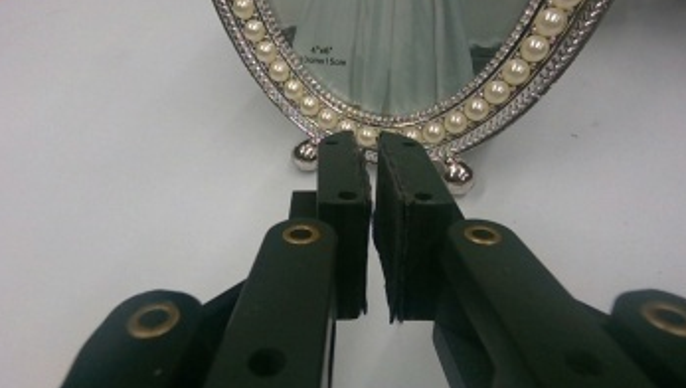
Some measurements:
How far from the camera would you say the spot at x=196, y=379 is? Report lengths in cm. A rough figure will do. Say it as you would aloud.
six centimetres

Is the spot at x=572, y=244 farther from the camera than the spot at x=256, y=99, or is it the other way around?
the spot at x=256, y=99

Can you estimate how far the spot at x=451, y=278 is from the spot at x=386, y=325? Report lengths in cm. A rough figure will do. Say it as you would aloud.
six centimetres

Distance from the spot at x=196, y=379 to the spot at x=416, y=60? Report lengths in cm. A rough figure will do. Say it as you would aloud.
eleven centimetres

What's the camera's distance to the spot at x=416, y=60? Report lengths in cm. A rough figure will do. Say it as you would aloud.
fourteen centimetres

Is the camera closer to the spot at x=653, y=224 than to the spot at x=451, y=278? Yes or no?
no

Is distance camera to the spot at x=386, y=325 smaller than 8 centimetres? Yes or no?
no

Not the pixel distance, the real one: how far is the spot at x=653, y=224 from the spot at x=572, y=244? Report lengths in cm. A rough figure will do. Say it as you would aloud.
three centimetres

